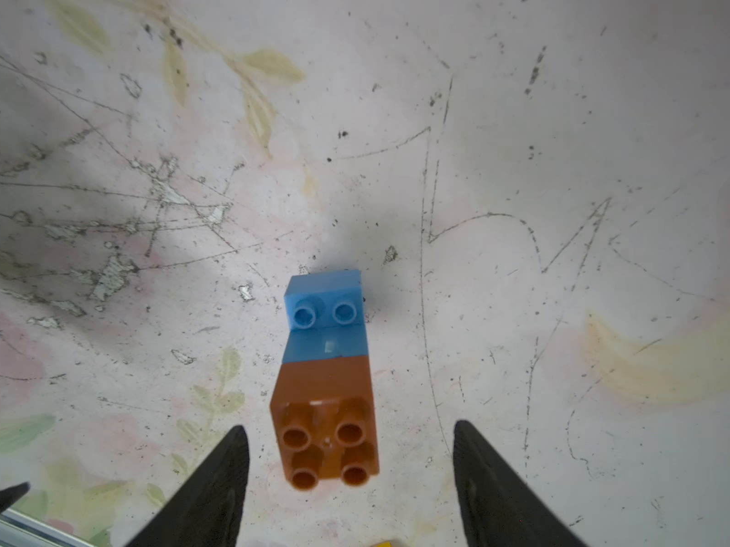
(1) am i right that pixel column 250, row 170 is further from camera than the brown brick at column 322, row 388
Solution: Yep.
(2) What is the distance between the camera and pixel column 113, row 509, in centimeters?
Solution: 23.7 cm.
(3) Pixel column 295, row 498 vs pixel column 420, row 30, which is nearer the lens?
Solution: Pixel column 420, row 30.
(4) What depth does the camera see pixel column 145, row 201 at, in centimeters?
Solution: 15.9 cm.
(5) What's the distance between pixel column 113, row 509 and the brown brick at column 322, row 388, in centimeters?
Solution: 27.5 cm.
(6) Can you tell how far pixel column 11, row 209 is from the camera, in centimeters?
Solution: 15.5 cm.
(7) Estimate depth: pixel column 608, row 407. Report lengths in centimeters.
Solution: 23.0 cm.
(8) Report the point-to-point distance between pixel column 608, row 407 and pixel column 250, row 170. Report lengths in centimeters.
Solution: 28.1 cm.
